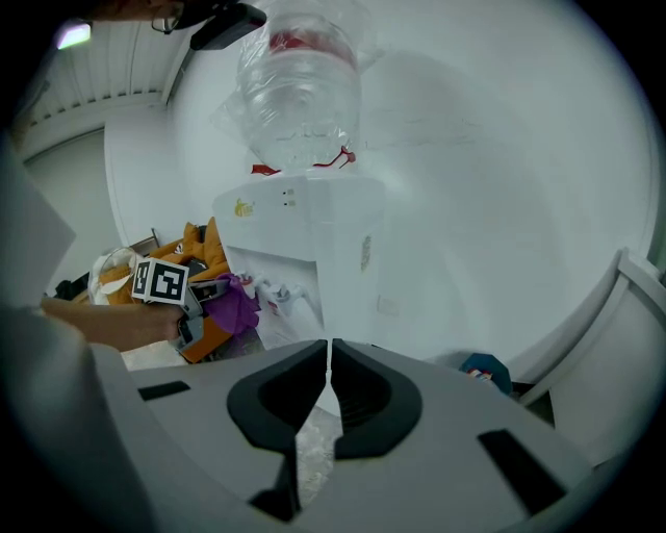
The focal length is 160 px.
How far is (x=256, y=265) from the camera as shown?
0.323 meters

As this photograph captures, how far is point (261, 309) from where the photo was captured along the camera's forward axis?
1.335ft

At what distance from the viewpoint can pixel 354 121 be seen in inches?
9.30

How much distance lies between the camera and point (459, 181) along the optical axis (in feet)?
1.118

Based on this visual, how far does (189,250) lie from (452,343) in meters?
2.071

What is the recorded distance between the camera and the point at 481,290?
412 millimetres

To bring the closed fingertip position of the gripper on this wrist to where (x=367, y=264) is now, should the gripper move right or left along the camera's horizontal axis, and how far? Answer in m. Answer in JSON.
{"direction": "right", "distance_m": 0.074}

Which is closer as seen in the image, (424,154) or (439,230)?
(424,154)

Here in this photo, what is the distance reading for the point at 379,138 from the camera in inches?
15.53

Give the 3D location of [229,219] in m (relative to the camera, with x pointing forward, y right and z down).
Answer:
(0.251, -0.195, -0.082)

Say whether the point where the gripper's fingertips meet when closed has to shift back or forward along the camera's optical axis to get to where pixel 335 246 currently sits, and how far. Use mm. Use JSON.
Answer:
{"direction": "forward", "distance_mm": 77}

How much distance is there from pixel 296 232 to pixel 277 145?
0.616 ft

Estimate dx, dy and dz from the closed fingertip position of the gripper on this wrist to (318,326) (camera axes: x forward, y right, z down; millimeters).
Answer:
(202, -28, 75)

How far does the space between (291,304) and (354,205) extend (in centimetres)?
18.7

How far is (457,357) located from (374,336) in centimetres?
40.8

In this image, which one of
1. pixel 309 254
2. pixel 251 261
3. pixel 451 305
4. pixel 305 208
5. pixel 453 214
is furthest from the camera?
pixel 451 305

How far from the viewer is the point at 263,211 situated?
200 mm

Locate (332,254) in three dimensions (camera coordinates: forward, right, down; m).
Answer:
(0.185, -0.004, -0.011)

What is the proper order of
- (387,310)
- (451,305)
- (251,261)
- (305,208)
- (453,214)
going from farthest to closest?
1. (387,310)
2. (451,305)
3. (453,214)
4. (251,261)
5. (305,208)

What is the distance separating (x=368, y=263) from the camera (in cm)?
32.9

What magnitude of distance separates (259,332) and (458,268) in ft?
2.156

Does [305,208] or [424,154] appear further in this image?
[424,154]

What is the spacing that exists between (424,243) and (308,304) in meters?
0.398

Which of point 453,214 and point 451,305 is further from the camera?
point 451,305

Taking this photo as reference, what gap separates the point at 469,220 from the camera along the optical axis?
364 millimetres

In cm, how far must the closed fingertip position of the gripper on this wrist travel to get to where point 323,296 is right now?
11.5

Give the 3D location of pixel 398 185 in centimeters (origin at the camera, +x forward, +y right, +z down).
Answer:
(43.1, 18.8, -23.7)
